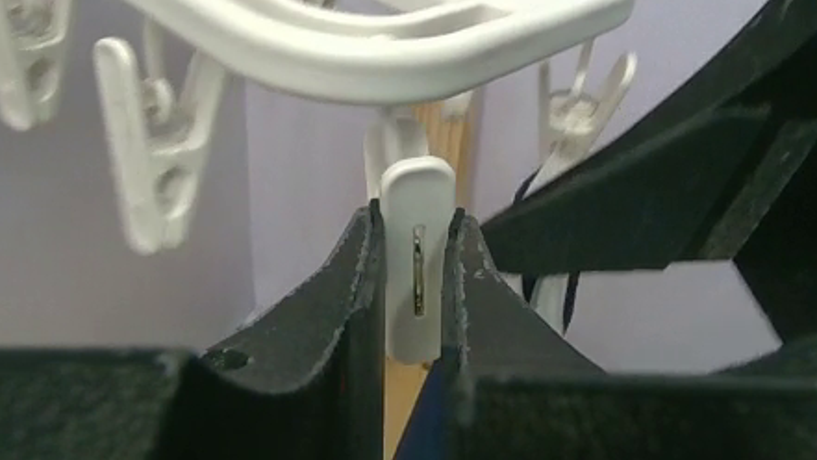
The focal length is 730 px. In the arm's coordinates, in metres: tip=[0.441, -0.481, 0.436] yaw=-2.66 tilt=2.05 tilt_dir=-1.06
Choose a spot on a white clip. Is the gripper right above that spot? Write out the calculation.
White clip: at (415, 190)
Spot straight below the gripper: (424, 228)
Gap right in the image ≈ -0.002 m
Gap up in the image ≈ -0.012 m (measured parallel to the ground, though from here the point appears above the landing spot)
Image right, in the arm's axes = (cos(yaw), sin(yaw)) = (cos(-2.66), sin(-2.66)) = (-0.886, -0.463)
Image up, in the arm's axes = (-sin(yaw), cos(yaw)) = (0.463, -0.886)
Move = gap right × image right + gap up × image up = -0.002 × (-0.886, -0.463) + (-0.012) × (0.463, -0.886) = (-0.004, 0.012) m
Goal = tip + move = (0.441, -0.481) + (-0.004, 0.012) = (0.437, -0.469) m
Length of the move = √((-0.004)² + 0.012²) = 0.013 m
Lined up (within 0.02 m)? 0.013 < 0.02, so yes
